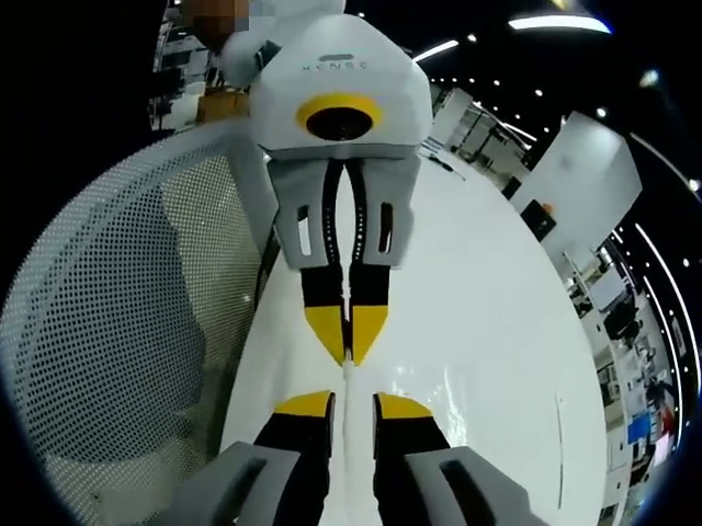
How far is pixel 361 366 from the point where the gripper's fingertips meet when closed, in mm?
103

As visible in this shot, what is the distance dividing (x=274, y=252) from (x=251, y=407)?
185 millimetres

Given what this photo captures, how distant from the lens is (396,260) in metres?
0.13

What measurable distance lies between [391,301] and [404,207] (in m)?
0.19

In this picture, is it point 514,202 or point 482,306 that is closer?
point 482,306

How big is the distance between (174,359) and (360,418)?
0.17 metres

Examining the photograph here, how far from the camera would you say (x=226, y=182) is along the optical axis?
0.20 meters

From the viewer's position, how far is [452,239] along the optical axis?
1.561 ft

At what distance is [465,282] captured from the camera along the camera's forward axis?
39.5cm

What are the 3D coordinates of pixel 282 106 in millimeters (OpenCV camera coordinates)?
(-23, -59, 61)

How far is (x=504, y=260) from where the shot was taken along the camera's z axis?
554 mm

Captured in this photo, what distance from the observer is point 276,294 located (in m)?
0.24

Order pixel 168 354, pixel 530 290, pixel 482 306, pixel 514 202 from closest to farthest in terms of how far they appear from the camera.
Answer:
pixel 168 354
pixel 482 306
pixel 530 290
pixel 514 202

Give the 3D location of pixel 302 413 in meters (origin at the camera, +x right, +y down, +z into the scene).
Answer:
(-0.020, 0.055, 0.081)

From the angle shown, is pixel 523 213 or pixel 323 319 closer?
pixel 323 319

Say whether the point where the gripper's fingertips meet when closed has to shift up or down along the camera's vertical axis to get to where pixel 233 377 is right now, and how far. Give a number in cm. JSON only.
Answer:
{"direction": "down", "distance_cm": 4.1}

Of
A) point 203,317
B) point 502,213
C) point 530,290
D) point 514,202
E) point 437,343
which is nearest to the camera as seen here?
point 203,317

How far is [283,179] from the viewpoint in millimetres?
113

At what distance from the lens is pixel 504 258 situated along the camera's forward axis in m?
0.56

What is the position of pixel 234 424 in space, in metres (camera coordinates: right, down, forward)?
(-0.097, 0.121, 0.146)

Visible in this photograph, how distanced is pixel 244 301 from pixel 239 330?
0.03 meters

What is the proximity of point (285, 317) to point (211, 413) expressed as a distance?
0.12 metres

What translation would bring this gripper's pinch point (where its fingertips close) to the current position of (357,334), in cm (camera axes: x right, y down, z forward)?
(-0.8, -2.1, 1.2)

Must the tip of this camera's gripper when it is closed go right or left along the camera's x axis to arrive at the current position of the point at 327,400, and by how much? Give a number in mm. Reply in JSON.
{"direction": "left", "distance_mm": 22}

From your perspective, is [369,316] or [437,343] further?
[437,343]

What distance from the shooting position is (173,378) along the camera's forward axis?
13.0 cm

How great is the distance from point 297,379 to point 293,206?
152mm
